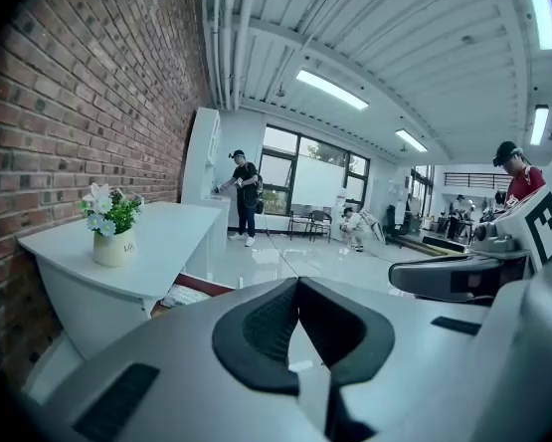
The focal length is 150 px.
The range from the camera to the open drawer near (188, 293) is 0.53 m.
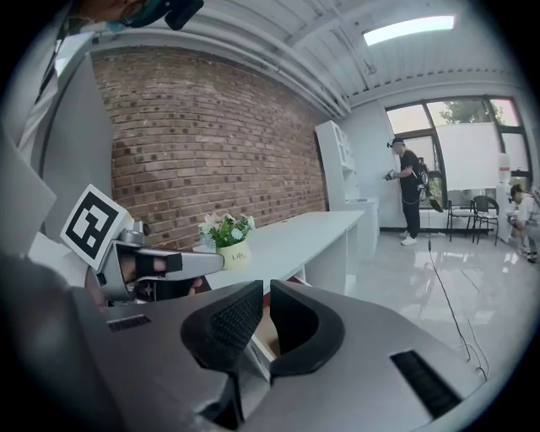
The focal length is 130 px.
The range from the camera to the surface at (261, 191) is 1.04 m.
